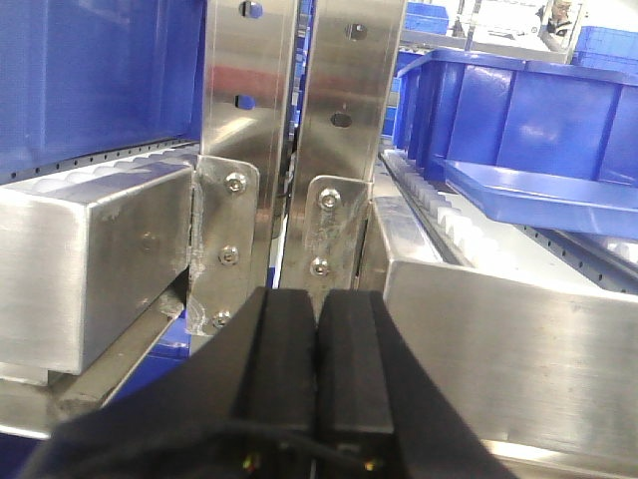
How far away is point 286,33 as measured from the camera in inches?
10.59

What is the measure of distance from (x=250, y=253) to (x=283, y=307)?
21.7 cm

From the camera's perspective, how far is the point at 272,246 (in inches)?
12.68

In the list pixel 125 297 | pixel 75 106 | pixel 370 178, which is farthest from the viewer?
pixel 75 106

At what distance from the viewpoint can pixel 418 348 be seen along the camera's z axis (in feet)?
0.613

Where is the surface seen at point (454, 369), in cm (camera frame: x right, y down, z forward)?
(5.6, 5.8, 18.8)

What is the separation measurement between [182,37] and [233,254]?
35.0 centimetres

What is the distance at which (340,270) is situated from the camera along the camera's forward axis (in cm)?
32.0

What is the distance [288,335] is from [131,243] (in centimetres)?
16.3

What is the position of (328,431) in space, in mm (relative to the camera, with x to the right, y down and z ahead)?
(3, 30, 70)

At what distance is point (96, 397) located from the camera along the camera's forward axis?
0.682ft

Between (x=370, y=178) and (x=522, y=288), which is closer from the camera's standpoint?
(x=522, y=288)

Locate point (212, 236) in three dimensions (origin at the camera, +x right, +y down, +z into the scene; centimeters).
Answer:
(-6.0, 1.2, 31.1)

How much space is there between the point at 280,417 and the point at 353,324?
0.028m

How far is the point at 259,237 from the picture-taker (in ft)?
1.014

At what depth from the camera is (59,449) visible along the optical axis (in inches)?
2.24

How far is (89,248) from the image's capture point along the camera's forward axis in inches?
7.46

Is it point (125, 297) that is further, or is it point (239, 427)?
point (125, 297)

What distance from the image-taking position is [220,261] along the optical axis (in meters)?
0.319

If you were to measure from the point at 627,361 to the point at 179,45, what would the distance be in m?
0.521

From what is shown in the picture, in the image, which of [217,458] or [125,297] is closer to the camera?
[217,458]

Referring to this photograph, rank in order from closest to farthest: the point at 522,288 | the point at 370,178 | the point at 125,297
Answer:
the point at 522,288 → the point at 125,297 → the point at 370,178
